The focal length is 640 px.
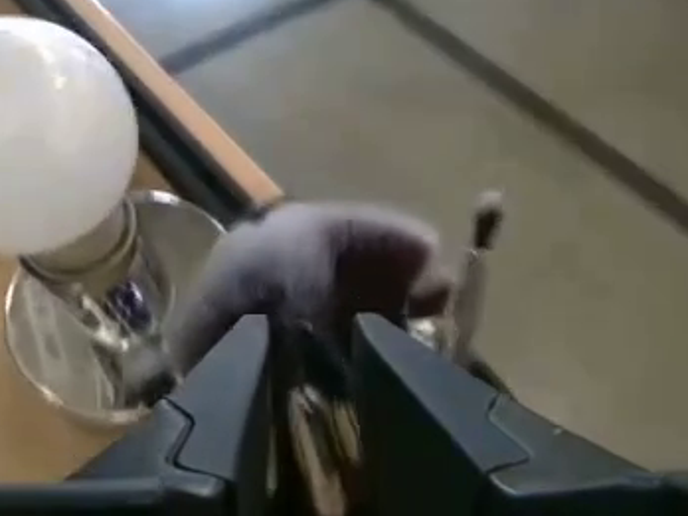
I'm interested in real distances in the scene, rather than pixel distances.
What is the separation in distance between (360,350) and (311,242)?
1.66 inches

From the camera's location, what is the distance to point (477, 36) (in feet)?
5.710

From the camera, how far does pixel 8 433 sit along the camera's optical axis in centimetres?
23.6

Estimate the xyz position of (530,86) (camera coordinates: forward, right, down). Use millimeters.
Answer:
(1656, 457, -429)

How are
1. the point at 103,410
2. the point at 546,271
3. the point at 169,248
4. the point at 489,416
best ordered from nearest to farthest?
the point at 489,416 < the point at 103,410 < the point at 169,248 < the point at 546,271

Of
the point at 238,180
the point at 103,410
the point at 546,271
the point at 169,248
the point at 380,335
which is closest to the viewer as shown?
the point at 380,335

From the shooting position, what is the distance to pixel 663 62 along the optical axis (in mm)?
1763

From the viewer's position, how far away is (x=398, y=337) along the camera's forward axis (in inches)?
3.81

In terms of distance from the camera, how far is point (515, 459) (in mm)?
64

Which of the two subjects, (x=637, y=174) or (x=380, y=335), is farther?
(x=637, y=174)

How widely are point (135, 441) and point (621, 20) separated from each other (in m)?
2.052

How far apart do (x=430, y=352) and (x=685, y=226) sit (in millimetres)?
1552

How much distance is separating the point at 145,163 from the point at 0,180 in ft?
0.571

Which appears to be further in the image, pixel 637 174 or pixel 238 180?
pixel 637 174

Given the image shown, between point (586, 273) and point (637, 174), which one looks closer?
point (586, 273)

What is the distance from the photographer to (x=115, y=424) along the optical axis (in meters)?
0.238

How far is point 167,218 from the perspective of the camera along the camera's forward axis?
0.872 ft

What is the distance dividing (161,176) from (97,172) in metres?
0.158

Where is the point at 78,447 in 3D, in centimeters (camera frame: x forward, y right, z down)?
(23.7, -10.2, 7.3)

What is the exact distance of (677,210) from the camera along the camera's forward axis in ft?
4.891

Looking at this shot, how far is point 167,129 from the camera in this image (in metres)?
0.310

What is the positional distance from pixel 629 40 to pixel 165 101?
177.8 centimetres

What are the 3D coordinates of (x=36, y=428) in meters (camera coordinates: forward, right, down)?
(0.238, -0.120, 0.066)
